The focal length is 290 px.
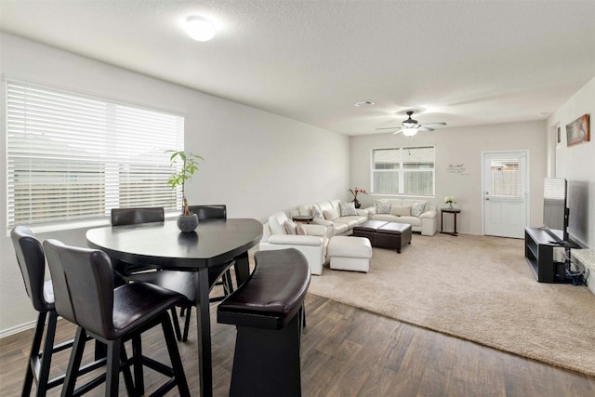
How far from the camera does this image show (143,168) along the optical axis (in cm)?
343

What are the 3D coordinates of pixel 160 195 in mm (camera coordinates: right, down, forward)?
(-1702, -35, 3617)

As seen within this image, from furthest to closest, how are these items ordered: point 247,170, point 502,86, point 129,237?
point 247,170
point 502,86
point 129,237

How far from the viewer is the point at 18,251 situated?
1.48 meters

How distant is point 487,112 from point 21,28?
6.32 m

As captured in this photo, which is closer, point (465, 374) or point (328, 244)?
point (465, 374)

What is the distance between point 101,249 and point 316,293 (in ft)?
7.76

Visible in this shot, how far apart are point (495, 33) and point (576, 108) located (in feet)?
9.00

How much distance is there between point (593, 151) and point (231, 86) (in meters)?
4.33

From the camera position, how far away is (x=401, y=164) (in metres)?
7.71

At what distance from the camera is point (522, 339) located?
235cm

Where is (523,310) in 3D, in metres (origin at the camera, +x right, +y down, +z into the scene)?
(2.25, 1.11, 2.90)

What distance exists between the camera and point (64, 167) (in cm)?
279

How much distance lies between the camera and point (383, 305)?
2992 mm

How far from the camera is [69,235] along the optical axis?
2785 mm

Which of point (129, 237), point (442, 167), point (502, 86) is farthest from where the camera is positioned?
point (442, 167)

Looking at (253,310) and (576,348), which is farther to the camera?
(576,348)

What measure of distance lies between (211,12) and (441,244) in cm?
553

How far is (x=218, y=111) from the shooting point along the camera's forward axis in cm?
426

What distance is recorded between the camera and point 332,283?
3643 millimetres

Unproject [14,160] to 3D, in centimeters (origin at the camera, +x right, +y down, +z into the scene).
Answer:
(-242, -33, 249)

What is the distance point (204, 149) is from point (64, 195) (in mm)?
1702

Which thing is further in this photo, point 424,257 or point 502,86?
point 424,257
